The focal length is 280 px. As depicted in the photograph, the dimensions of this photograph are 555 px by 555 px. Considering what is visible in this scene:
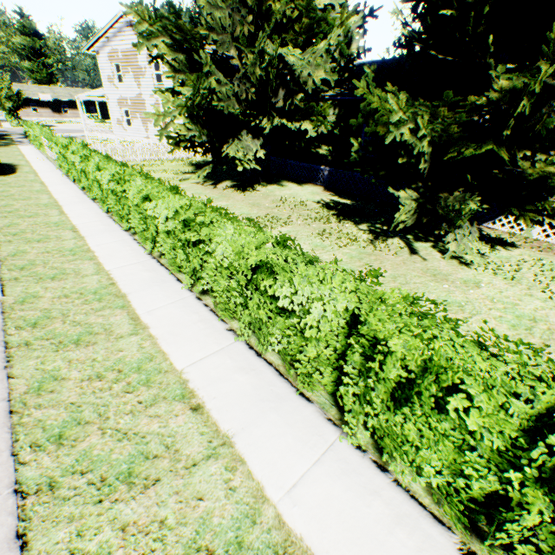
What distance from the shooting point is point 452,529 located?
2734 mm

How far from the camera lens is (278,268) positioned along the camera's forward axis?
3750 mm

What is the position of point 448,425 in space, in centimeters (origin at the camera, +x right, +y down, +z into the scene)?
(151, 130, 244)

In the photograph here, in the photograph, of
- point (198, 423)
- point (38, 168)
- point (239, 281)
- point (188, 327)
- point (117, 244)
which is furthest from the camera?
point (38, 168)

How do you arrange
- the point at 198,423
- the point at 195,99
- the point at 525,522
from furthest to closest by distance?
the point at 195,99, the point at 198,423, the point at 525,522

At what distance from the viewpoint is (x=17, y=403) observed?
12.1 feet

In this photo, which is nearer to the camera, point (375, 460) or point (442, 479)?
point (442, 479)

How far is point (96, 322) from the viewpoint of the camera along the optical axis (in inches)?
202

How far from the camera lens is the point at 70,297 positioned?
5750mm

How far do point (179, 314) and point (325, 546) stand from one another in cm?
412

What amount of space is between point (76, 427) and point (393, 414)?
3775mm

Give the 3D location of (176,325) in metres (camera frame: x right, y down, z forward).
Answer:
(-1.88, 0.89, 5.16)

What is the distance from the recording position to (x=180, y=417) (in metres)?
3.61

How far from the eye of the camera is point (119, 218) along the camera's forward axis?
941 centimetres

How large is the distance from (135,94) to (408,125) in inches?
1098

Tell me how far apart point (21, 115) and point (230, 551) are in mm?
78164

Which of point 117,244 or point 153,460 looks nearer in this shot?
point 153,460

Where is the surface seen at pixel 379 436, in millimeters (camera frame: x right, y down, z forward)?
(1177, 1838, 3205)

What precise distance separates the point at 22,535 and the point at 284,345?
3.27m

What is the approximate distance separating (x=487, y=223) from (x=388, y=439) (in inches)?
459

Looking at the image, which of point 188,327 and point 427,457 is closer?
point 427,457

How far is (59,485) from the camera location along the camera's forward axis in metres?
2.91

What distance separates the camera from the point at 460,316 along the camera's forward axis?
19.4 ft
